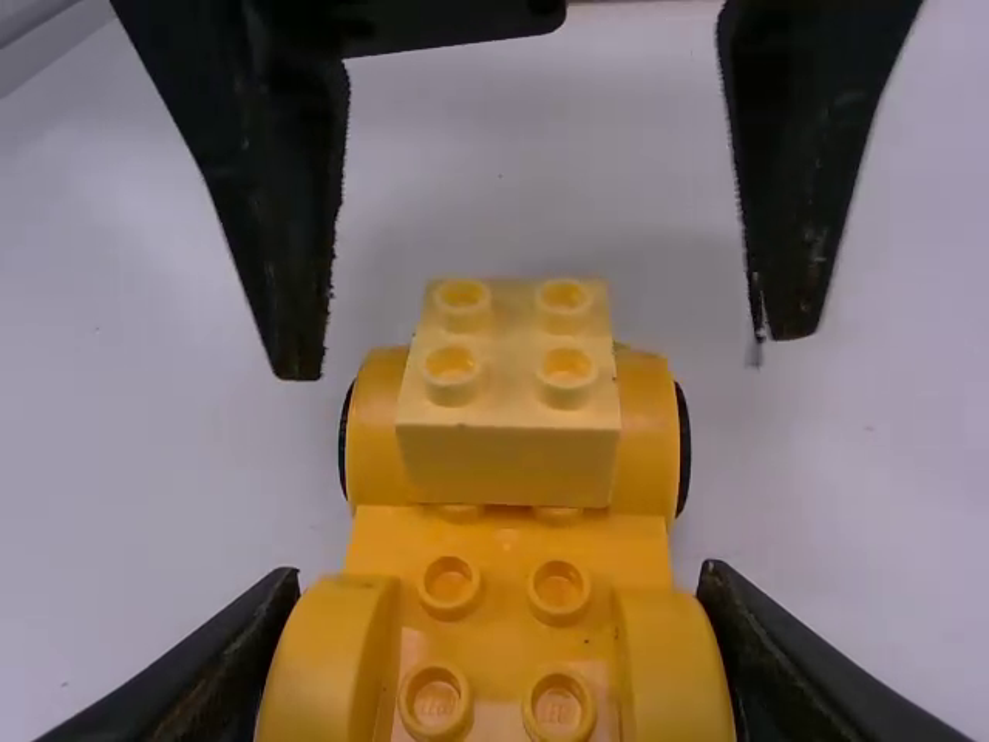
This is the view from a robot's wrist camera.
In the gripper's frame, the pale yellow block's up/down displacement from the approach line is 2.7 centimeters up.
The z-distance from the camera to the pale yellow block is 8.6 centimeters.
